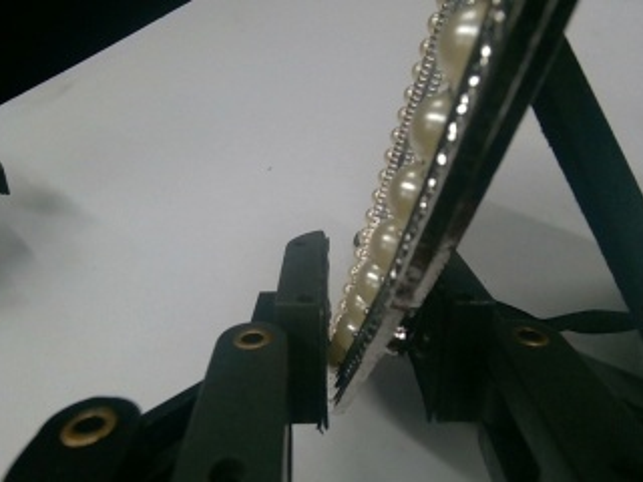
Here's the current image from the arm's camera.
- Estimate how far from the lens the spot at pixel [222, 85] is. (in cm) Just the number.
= 33.5
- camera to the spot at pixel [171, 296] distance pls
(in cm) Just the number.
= 20.2
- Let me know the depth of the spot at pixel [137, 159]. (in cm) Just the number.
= 29.0
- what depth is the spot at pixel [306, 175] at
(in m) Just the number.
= 0.239
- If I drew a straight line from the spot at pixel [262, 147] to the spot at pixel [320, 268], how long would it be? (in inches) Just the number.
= 7.5
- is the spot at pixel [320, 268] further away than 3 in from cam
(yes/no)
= yes
